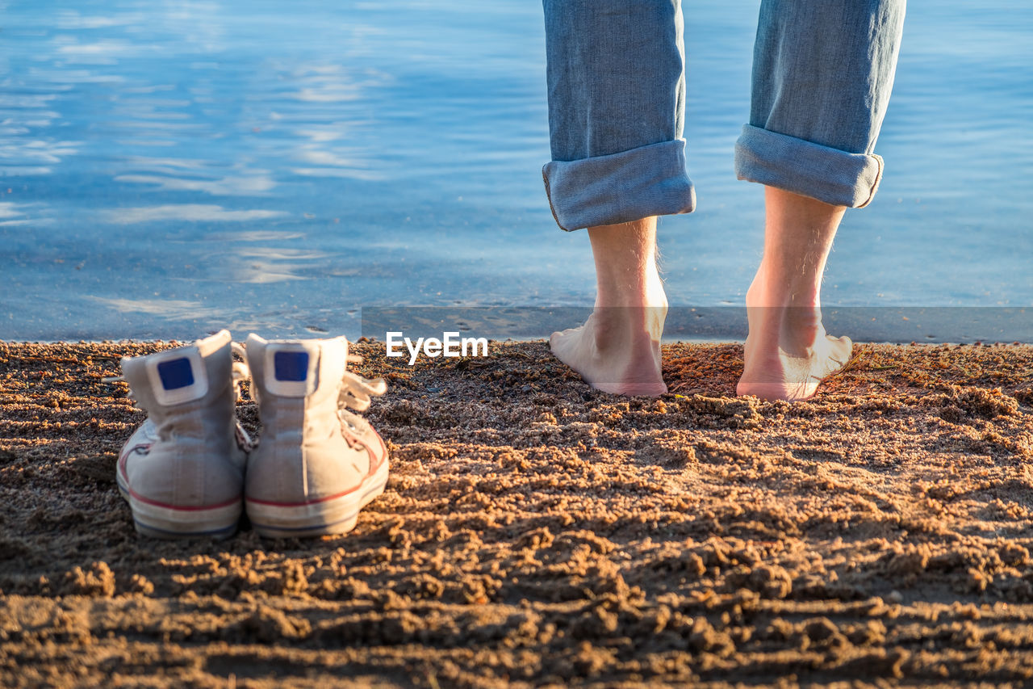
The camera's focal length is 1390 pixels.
Measured from the camera, the white canvas sneaker @ (184, 442) is 116 cm away.
The breadth of the white canvas sneaker @ (184, 442) is about 10 cm.
From where the picture was taken, the denim cuff @ (620, 186) is about 141 cm away.
The straight-line distance between the white canvas sneaker @ (184, 442) and the denim cuff @ (620, 186) is 52 cm.
